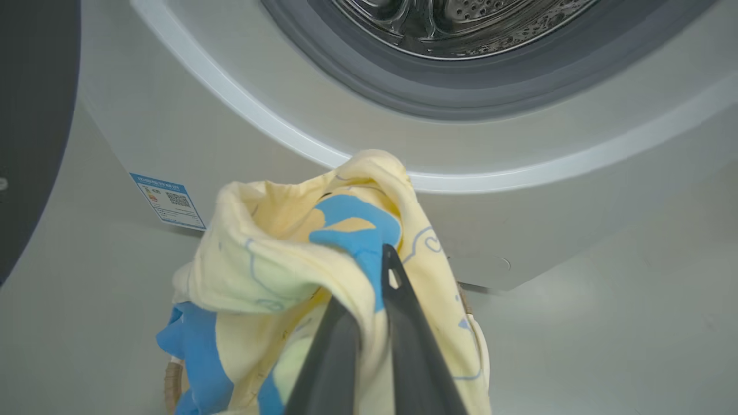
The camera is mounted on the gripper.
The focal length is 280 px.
Is it more than 30 cm from the camera to the spot at pixel (523, 355)? Write 1 for yes and 0 for no.
1
From the camera's point of view, which is nearer: the spot at pixel (526, 78) or the spot at pixel (361, 128)? Reply in plain English.
Pretty sure it's the spot at pixel (526, 78).
What is the distance between the camera and the spot at pixel (354, 60), in cm? Reply in plain English.
Its depth is about 20.0 cm.
does the camera sit more than 49 cm from the spot at pixel (668, 135)
Write 1 for yes and 0 for no.
0
I want the depth gap: how far behind the spot at pixel (238, 39) is the spot at pixel (201, 170), in cm? Reply in plain English.
8.7 cm farther.
